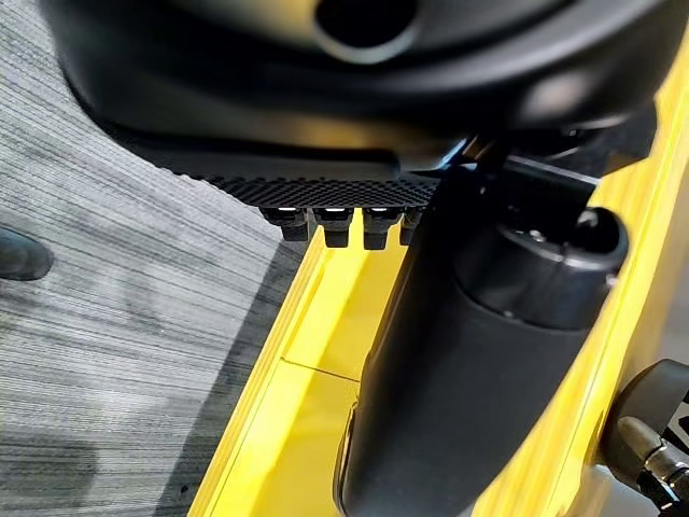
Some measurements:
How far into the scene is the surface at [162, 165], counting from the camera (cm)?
6.6 cm
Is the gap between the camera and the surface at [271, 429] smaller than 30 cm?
no
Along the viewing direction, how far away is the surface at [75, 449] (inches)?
19.8 in
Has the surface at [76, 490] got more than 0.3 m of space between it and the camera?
yes
